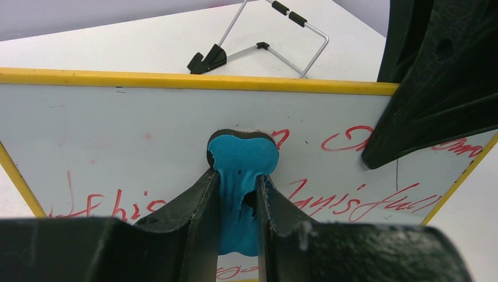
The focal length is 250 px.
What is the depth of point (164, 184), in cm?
15.3
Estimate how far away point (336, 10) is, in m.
0.63
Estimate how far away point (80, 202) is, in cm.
15.4
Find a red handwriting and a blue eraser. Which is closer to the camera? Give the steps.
Red handwriting: at (457, 148), depth: about 16.5 cm
Blue eraser: at (242, 153), depth: about 12.3 cm
Comparison: 12.3 < 16.5
Closer to the camera: blue eraser
